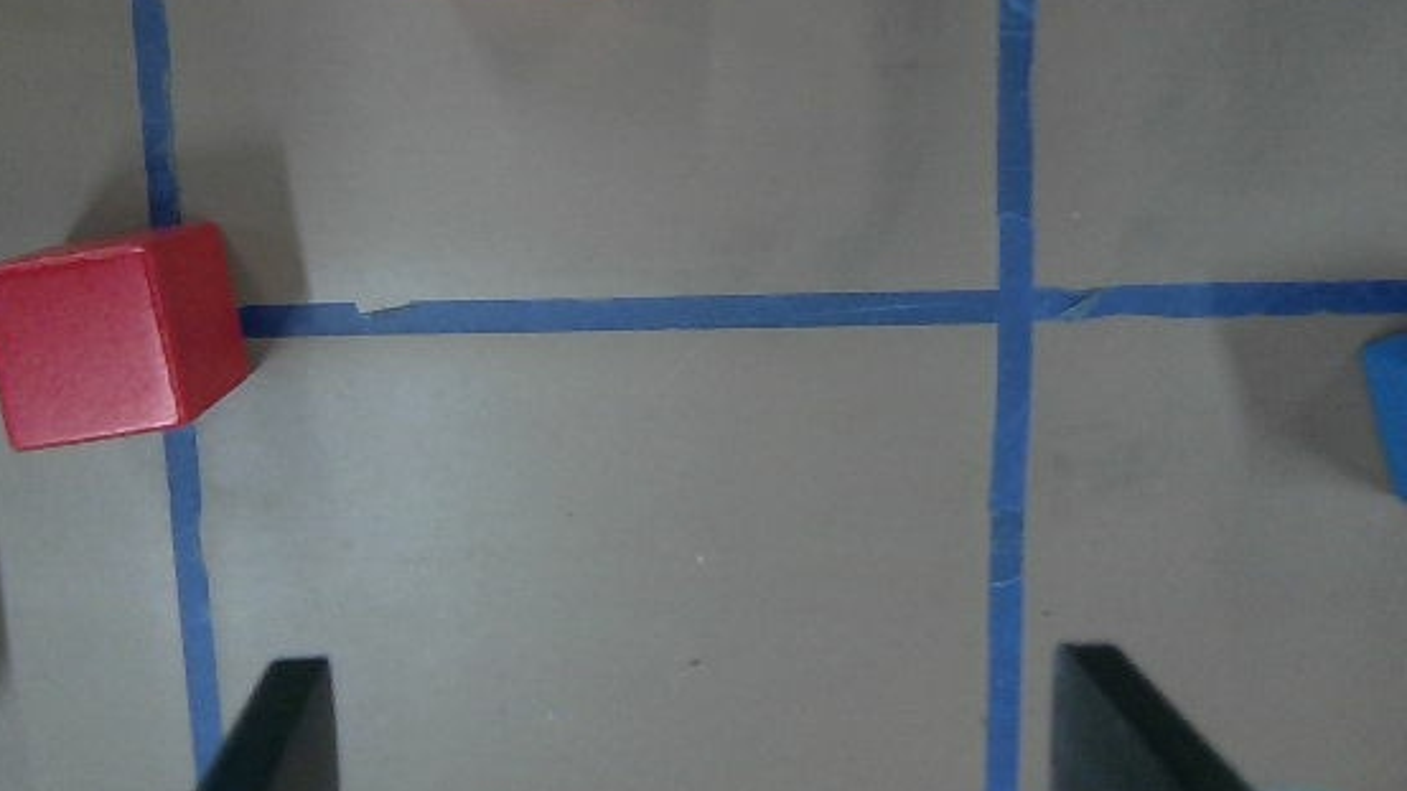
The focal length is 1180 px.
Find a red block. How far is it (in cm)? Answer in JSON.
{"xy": [115, 334], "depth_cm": 30.1}
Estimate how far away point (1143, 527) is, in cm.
34.8
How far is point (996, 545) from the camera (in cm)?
35.1
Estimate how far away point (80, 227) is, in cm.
34.8
